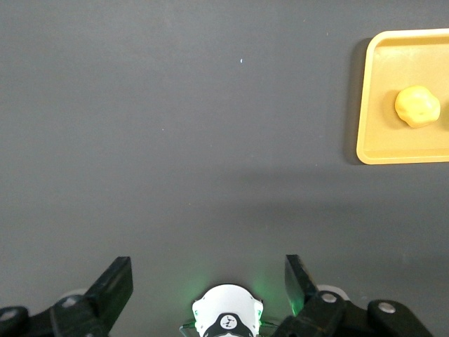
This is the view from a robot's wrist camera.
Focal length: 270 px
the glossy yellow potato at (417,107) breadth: 8.5 centimetres
